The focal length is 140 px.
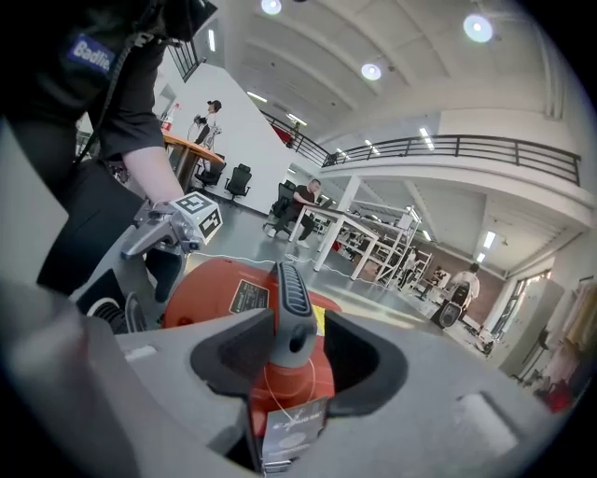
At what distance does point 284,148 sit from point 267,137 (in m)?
0.595

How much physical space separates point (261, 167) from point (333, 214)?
3.052 metres

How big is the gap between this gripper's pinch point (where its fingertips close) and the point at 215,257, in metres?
1.066

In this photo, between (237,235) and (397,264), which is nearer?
(237,235)

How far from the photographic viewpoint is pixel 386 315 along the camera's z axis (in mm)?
1233

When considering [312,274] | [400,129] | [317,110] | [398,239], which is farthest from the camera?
[317,110]

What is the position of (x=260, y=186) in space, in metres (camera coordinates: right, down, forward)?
(-1.130, -1.556, 3.864)

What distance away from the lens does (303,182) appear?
6397 mm

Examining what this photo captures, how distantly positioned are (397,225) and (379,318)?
2120 millimetres

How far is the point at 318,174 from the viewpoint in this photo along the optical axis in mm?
5725

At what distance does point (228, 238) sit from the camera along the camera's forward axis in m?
1.415

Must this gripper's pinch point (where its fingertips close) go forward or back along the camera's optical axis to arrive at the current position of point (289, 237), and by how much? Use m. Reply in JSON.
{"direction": "forward", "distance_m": 2.507}

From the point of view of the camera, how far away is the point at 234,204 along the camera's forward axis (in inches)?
143.92

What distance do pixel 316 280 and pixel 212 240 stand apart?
42.61 inches

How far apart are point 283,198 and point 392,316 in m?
2.422

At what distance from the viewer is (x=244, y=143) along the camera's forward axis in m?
3.212

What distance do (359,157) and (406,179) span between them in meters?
2.530

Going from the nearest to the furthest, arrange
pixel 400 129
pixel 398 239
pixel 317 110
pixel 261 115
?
pixel 398 239, pixel 261 115, pixel 400 129, pixel 317 110

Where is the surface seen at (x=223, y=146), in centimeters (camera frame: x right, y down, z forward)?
(-196.1, -241.4, 297.9)

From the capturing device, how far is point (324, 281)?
1437 mm

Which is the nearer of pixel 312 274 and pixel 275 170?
pixel 312 274

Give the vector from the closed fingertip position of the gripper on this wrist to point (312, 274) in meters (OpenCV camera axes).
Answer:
(0.151, 0.320, 1.414)

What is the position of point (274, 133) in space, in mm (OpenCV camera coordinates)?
(-724, -3090, 3481)

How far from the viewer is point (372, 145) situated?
3.663m

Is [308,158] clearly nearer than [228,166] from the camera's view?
No

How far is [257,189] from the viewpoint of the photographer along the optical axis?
151.64 inches

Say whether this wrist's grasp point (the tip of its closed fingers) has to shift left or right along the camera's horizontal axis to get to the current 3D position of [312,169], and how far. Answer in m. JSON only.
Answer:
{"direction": "right", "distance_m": 0.560}
